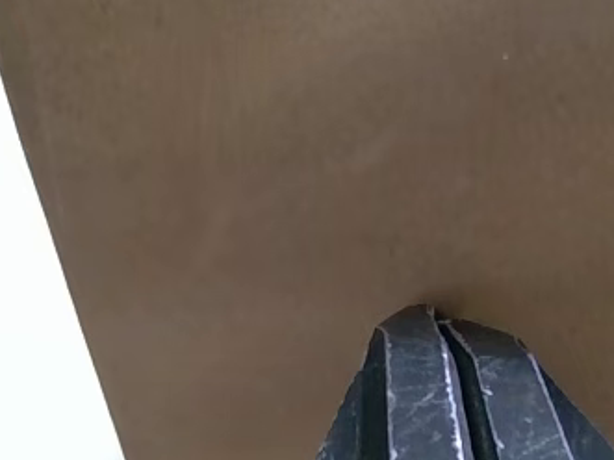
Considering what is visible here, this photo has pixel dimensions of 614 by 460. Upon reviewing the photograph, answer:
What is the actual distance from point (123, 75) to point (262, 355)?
0.141 feet

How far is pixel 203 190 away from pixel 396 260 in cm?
2.7

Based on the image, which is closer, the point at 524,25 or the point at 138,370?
the point at 524,25

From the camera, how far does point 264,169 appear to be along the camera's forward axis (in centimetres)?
9.4

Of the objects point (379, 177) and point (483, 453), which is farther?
point (379, 177)

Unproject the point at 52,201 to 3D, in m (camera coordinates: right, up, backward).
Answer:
(-0.034, 0.004, -0.104)

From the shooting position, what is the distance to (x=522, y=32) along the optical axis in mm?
79

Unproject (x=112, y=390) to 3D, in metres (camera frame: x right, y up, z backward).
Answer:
(-0.030, -0.025, -0.118)

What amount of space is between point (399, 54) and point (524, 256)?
29 millimetres

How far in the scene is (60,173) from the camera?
101 mm

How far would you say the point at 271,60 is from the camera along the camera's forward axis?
88mm

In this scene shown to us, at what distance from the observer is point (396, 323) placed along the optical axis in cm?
9.0

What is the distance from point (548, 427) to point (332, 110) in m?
0.044

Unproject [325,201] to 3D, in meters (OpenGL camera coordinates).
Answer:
(0.003, 0.004, -0.093)

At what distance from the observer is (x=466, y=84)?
0.083 meters

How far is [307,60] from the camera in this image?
0.285 ft

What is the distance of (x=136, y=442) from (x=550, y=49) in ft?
0.290

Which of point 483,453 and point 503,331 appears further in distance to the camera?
point 503,331

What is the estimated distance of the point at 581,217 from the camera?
0.278ft

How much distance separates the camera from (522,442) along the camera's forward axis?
64 millimetres
